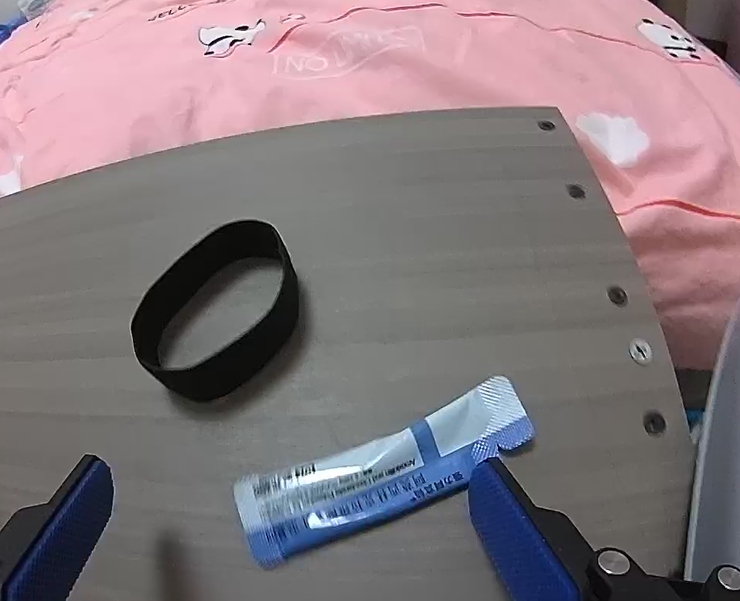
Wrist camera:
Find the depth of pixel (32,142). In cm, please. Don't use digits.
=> Forty centimetres.
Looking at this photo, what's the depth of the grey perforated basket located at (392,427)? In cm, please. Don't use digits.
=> Grey perforated basket not visible.
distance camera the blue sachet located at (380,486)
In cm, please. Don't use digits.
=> Twelve centimetres.
